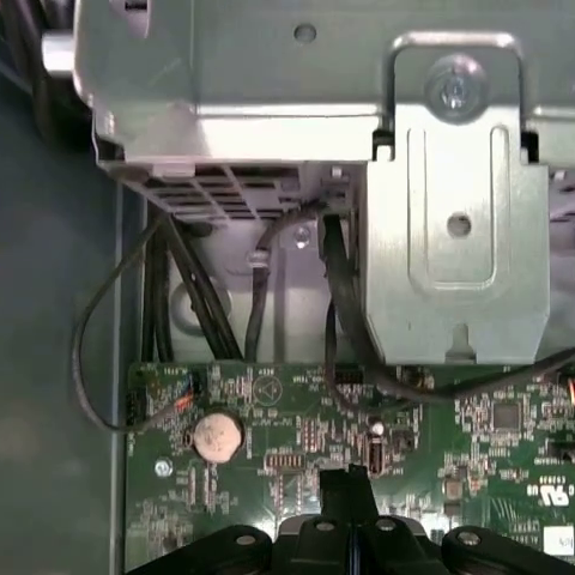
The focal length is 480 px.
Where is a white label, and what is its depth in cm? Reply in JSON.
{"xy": [557, 538], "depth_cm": 20.1}
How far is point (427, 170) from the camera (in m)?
0.125
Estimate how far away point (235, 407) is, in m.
0.203
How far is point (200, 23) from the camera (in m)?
0.124
